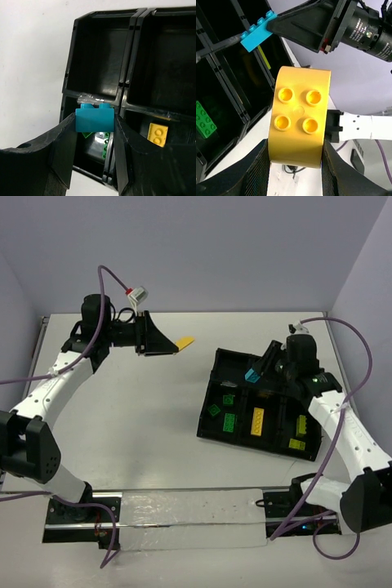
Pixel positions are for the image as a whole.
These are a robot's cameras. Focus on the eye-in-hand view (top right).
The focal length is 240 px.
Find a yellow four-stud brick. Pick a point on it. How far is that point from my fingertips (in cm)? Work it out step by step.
Where the fingertips would meet: at (295, 143), depth ≈ 14.9 cm
Yellow four-stud brick: at (299, 117), depth ≈ 13.4 cm
Forward = object depth − fingertip depth = 13.4 − 14.9 = -1.5 cm
Right of the fingertips ≈ 0.2 cm
Down from the fingertips ≈ -1.7 cm
Straight-line distance = √(forward² + right² + down²) = √((-1.5)² + 0.2² + (-1.7)²) = 2.3 cm
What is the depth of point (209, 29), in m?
0.49
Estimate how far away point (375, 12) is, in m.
0.35
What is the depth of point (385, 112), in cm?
93.3
